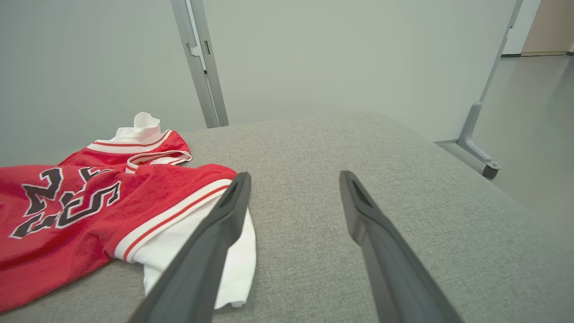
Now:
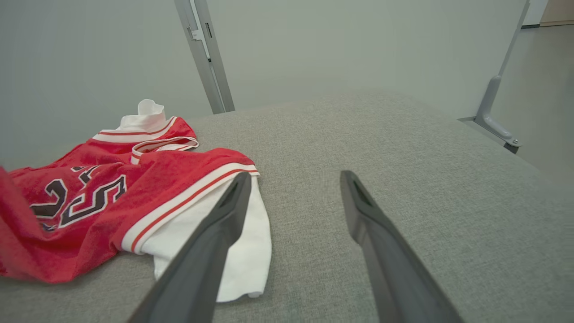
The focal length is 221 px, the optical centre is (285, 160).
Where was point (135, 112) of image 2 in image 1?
[131, 124]
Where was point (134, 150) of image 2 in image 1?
[129, 162]
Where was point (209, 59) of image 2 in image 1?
[206, 74]
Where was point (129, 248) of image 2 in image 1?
[121, 256]
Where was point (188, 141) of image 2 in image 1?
[181, 154]
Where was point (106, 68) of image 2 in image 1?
[103, 78]
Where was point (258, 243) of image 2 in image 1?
[243, 256]
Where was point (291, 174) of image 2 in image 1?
[278, 191]
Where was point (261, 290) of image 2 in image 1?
[244, 300]
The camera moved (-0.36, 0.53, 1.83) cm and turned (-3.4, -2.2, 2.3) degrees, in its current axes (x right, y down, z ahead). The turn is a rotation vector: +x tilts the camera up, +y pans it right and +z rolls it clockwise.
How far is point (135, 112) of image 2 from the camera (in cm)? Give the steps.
In image 1: (131, 124)
Lens distortion: small
Without the rotation = (131, 124) rotated by (3.4, 2.2, -2.3) degrees = (140, 117)
Disparity in x = 140 - 135 = 5 px, too small to triangulate
Depth by eye: about 69.8 cm
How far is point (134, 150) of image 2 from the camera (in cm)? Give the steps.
In image 1: (129, 162)
Lens distortion: small
Without the rotation = (129, 162) rotated by (3.4, 2.2, -2.3) degrees = (141, 155)
Disparity in x = 141 - 134 = 7 px, too small to triangulate
Depth by eye: about 26.1 cm
